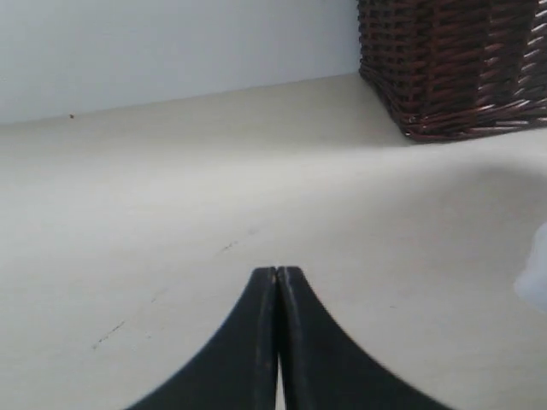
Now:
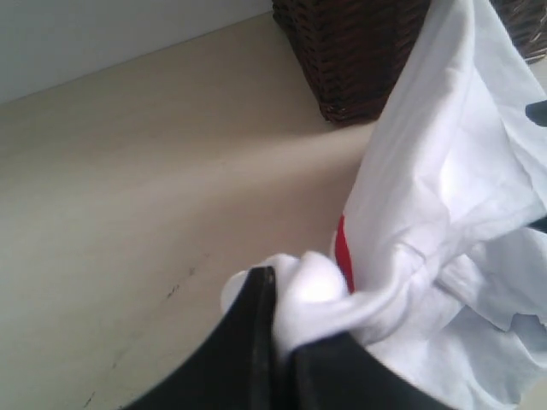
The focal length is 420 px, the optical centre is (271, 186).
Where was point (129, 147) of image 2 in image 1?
[211, 144]
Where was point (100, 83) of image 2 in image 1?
[196, 106]
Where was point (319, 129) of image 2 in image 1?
[396, 144]
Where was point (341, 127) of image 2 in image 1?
[420, 144]
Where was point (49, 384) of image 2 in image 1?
[80, 308]
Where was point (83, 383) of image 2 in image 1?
[115, 312]
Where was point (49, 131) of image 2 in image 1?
[143, 130]
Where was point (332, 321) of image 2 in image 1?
moved
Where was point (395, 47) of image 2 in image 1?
[483, 52]
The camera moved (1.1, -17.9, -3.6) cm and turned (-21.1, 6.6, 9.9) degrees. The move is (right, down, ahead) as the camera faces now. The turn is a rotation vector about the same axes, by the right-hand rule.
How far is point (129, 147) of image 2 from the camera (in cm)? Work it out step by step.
In image 1: (211, 144)
Lens distortion: small
With the camera's turn undone = (211, 144) rotated by (21.1, -6.6, -9.9) degrees = (129, -11)
Disparity in y = -11 - 147 = -158 px
Pixels from centre = -11 - 186 = -197 px
Depth = (focal length * move down - pixels from centre * move ahead) / disparity = (420 * (-17.9) - (-197) * (-3.6)) / (-158) = (-7518 - 709.2) / (-158) = -8227.2 / (-158) = 52.1 cm
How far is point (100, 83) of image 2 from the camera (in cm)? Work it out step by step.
In image 1: (196, 106)
Lens distortion: small
With the camera's turn undone = (196, 106) rotated by (21.1, -6.6, -9.9) degrees = (99, -58)
Disparity in y = -58 - 83 = -141 px
Pixels from centre = -58 - 186 = -244 px
Depth = (focal length * move down - pixels from centre * move ahead) / disparity = (420 * (-17.9) - (-244) * (-3.6)) / (-141) = (-7518 - 878.4) / (-141) = -8396.4 / (-141) = 59.5 cm
